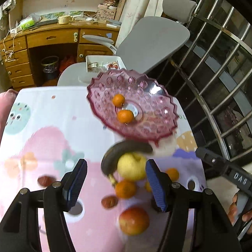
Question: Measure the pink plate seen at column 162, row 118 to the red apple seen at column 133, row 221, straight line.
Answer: Approx. 29.6 cm.

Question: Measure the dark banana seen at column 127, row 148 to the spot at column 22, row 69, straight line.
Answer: Approx. 132.0 cm.

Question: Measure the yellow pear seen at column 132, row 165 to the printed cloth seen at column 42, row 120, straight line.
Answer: Approx. 27.1 cm.

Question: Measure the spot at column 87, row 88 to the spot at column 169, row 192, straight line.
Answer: Approx. 29.1 cm.

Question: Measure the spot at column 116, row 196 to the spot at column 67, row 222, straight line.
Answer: Approx. 13.2 cm.

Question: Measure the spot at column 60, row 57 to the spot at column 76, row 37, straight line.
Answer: Approx. 58.9 cm.

